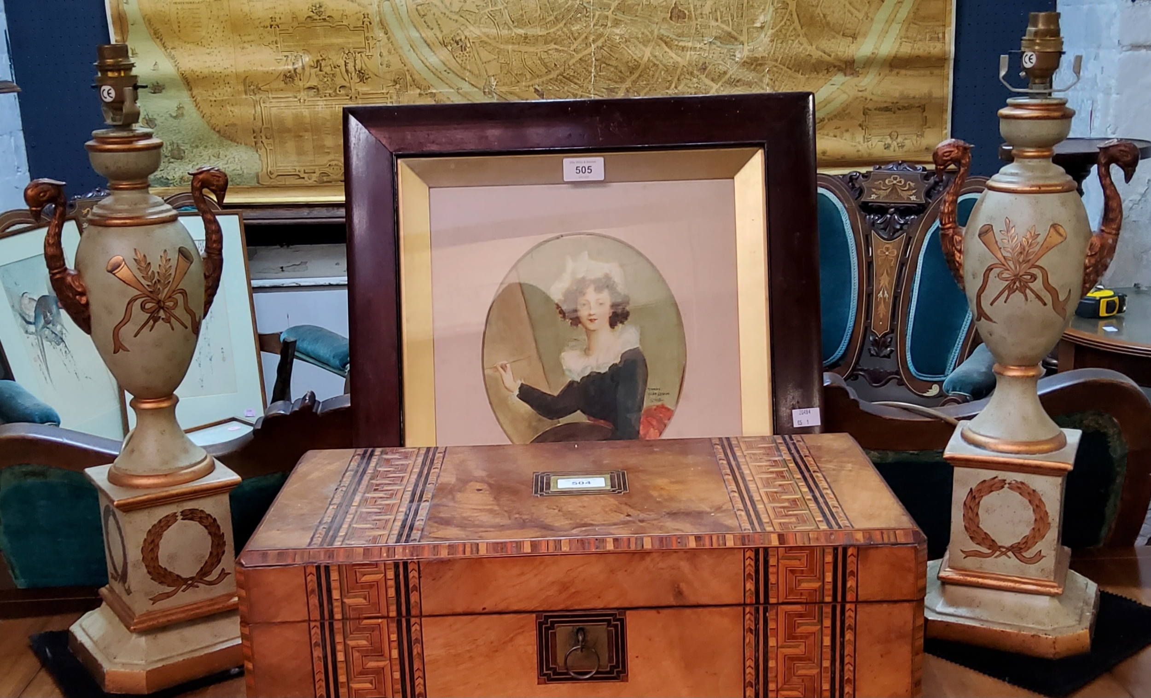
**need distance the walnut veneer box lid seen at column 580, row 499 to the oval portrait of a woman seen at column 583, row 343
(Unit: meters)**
Estimated: 0.17m.

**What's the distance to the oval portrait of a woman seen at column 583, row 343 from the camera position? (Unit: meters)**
1.25m from the camera.

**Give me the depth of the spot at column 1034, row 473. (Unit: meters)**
It's roughly 1.15m from the lens.

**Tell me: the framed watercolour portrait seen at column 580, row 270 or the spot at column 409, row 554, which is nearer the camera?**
It looks like the spot at column 409, row 554 is nearer.

